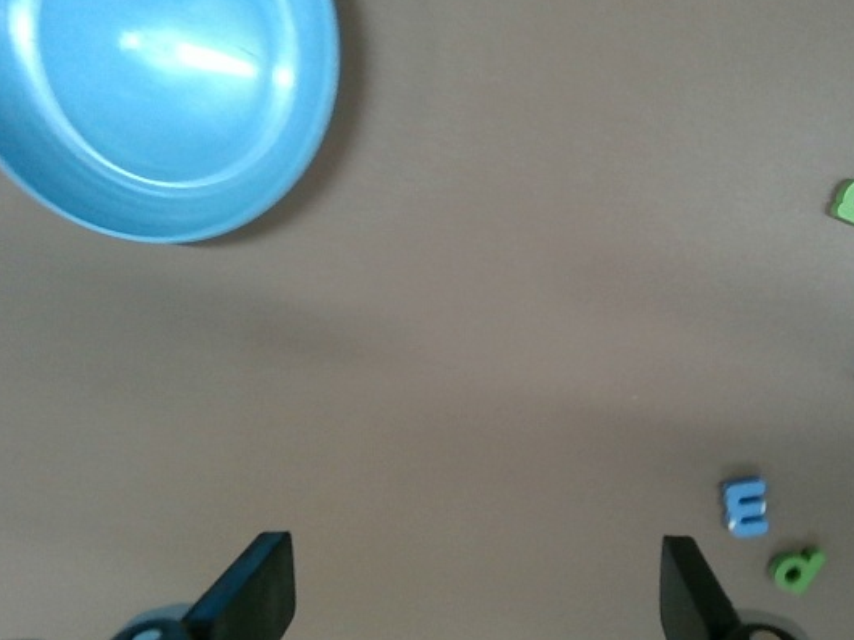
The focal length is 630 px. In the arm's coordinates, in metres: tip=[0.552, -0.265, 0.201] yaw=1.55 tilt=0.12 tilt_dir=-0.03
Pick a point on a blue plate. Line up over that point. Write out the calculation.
Blue plate: at (168, 68)
Going straight down, the gripper lands at: (498, 365)
Offset right in the picture ≈ -0.169 m
Offset up in the picture ≈ 0.167 m
Picture right, in the arm's axes = (cos(yaw), sin(yaw)) = (cos(1.55), sin(1.55)) = (0.021, 1.000)
Picture up, in the arm's axes = (-sin(yaw), cos(yaw)) = (-1.000, 0.021)
Move = offset right · picture right + offset up · picture up = -0.169 · (0.021, 1.000) + 0.167 · (-1.000, 0.021) = (-0.171, -0.165) m
Goal = tip + move = (0.552, -0.265) + (-0.171, -0.165) = (0.381, -0.430) m
Distance to move = √((-0.171)² + (-0.165)²) = 0.238 m
Lined up to begin with (within 0.02 m)? 0.238 ≥ 0.02, so no
